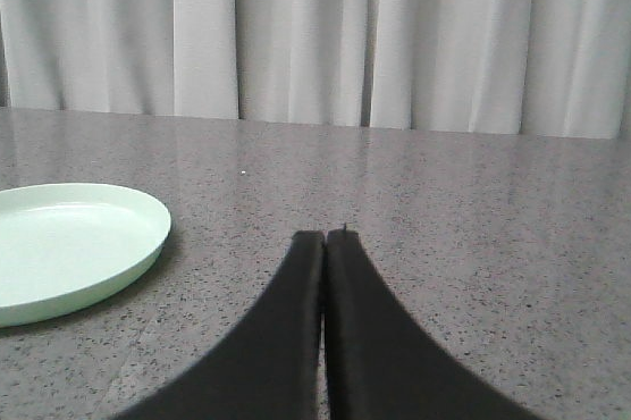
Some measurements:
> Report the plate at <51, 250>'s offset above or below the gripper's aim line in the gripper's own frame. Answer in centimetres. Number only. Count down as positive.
15.5
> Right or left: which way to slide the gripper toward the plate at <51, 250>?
left
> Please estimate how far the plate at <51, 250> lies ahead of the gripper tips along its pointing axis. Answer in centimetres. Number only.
24.9
